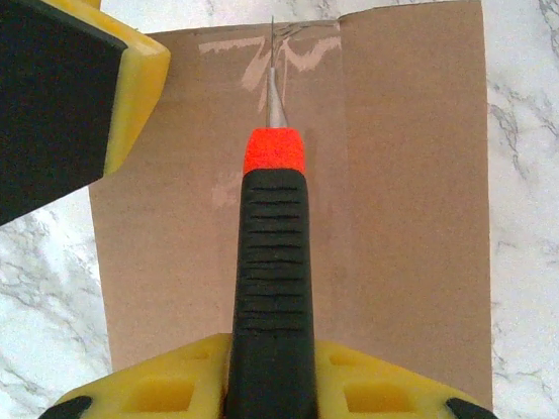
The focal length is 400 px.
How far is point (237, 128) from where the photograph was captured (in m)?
0.128

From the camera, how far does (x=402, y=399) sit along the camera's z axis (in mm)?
67

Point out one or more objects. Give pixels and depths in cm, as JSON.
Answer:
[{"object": "black utility knife", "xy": [271, 263], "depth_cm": 7.3}, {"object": "blade", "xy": [274, 111], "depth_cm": 12.3}, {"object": "box", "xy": [400, 162], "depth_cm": 13.1}]

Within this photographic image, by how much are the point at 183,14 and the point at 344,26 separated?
0.199m

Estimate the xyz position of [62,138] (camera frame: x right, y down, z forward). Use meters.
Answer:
(-0.048, -0.016, 0.087)

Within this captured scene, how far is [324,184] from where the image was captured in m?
0.132

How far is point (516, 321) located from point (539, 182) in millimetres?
108

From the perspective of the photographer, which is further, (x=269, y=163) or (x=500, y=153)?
(x=500, y=153)

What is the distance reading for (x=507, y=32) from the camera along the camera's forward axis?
0.938 ft

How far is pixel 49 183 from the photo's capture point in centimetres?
9.2

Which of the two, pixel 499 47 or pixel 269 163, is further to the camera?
pixel 499 47

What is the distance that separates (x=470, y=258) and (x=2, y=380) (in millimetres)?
359

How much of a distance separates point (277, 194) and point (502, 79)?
282 millimetres

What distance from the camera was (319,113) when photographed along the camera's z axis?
0.421 feet

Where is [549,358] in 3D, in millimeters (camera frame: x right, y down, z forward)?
(211, 117, 315)

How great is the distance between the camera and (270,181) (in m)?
0.080

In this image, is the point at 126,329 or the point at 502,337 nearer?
the point at 126,329

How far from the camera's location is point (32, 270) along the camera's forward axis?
30.3 cm
